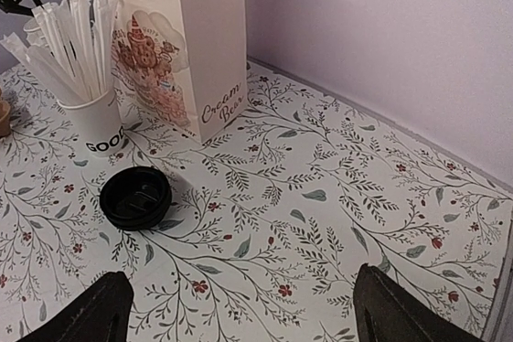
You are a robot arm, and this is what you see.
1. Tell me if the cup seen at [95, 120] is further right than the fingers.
no
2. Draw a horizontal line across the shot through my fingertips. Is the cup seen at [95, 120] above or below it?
above
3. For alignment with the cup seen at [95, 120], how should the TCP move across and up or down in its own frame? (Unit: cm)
left 19.2 / down 7.0
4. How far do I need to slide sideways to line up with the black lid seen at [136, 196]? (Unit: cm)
left 12.8
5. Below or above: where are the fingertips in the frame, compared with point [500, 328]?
above
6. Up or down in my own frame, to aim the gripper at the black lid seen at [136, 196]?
down
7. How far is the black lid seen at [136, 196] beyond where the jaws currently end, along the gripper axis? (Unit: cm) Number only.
24.7
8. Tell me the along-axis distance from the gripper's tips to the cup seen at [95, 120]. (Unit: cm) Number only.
30.3
